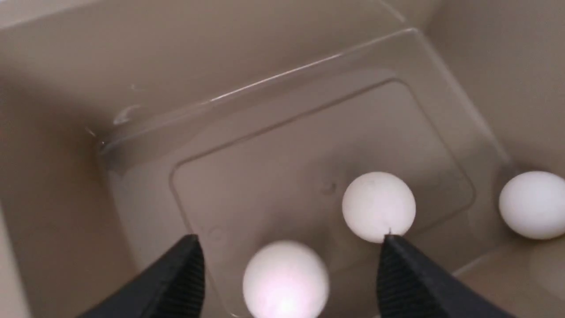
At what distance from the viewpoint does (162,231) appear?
9.38 inches

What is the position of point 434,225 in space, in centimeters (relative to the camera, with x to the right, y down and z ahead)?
(9.7, 4.0, 25.8)

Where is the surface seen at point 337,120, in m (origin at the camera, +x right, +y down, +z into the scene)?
(0.037, -0.031, 0.280)

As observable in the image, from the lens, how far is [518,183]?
245 millimetres

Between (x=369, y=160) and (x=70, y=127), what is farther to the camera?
(x=369, y=160)

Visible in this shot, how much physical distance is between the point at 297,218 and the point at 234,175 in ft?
0.162

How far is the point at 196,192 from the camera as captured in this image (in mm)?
249

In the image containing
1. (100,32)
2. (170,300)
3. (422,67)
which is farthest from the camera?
(422,67)

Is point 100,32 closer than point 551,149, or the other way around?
point 100,32

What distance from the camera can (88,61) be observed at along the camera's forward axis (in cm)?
19.1

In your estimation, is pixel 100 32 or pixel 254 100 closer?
pixel 100 32

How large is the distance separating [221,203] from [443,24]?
205 millimetres

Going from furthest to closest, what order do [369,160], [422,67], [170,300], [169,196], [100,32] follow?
[422,67]
[369,160]
[169,196]
[100,32]
[170,300]

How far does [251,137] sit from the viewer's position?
10.51 inches

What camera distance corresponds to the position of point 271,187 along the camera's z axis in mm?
256

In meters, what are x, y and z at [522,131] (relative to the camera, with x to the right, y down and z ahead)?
(0.157, -0.021, 0.265)

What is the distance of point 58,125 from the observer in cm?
21.4

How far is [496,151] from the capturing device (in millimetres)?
283

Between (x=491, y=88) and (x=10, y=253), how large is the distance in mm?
288

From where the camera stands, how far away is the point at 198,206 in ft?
0.808

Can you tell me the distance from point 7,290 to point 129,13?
0.120 m

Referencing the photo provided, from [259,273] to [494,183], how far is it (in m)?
0.176

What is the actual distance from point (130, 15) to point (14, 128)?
0.234 feet
